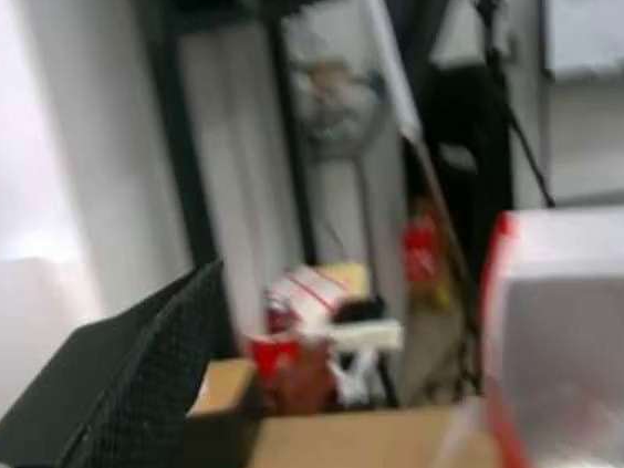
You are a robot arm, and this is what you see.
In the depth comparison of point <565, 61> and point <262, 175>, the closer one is point <262, 175>.
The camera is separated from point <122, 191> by 83 centimetres.
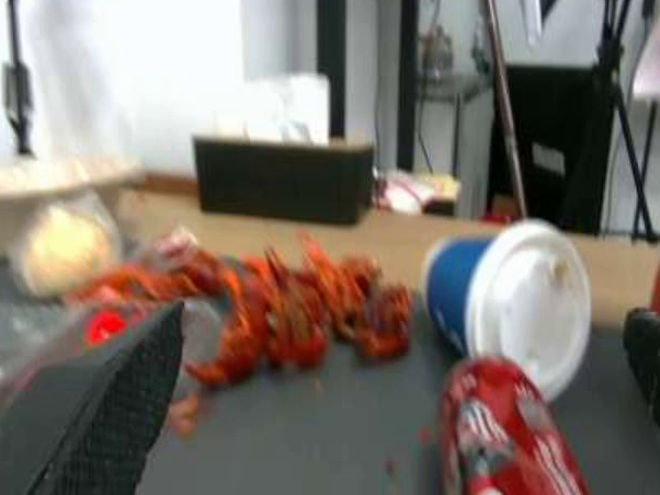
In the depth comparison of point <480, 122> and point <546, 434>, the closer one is point <546, 434>.
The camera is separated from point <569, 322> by 33 centimetres.
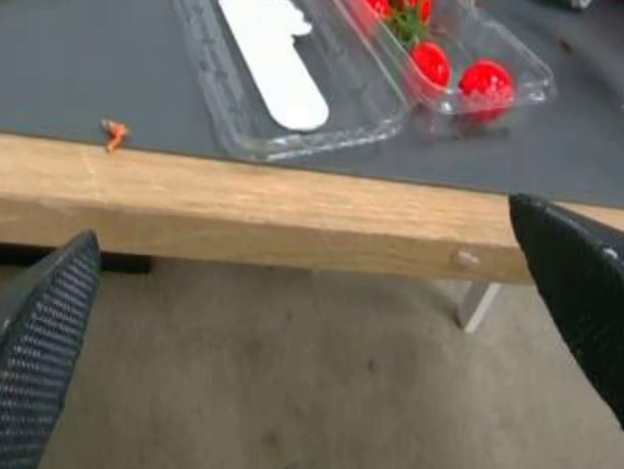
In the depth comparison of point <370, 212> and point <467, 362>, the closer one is point <370, 212>.
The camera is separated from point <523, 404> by 120 centimetres.
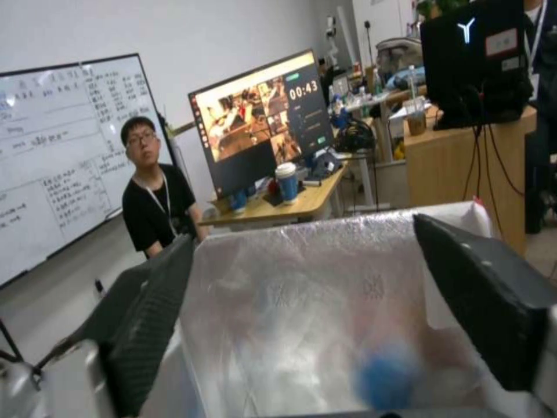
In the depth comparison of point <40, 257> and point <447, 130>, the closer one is point <447, 130>.
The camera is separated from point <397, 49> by 238 centimetres.
